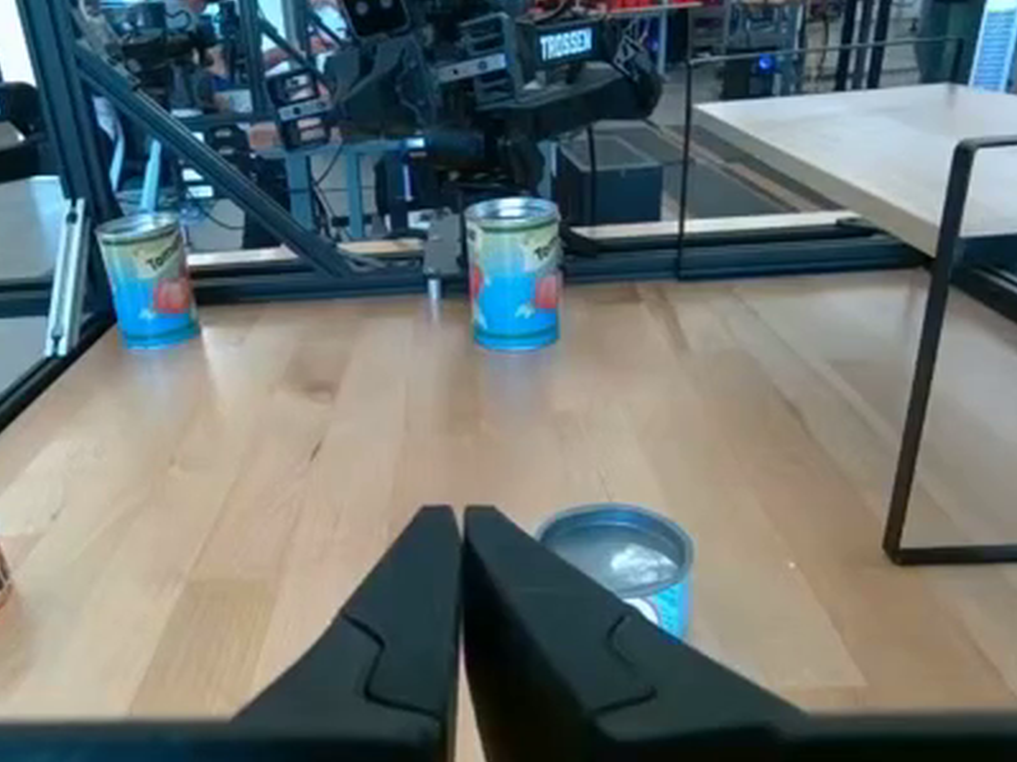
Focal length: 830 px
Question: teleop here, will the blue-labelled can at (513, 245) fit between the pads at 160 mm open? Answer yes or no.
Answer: yes

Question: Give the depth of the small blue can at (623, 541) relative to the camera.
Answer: 350 mm

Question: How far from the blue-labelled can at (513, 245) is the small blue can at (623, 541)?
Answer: 290 mm

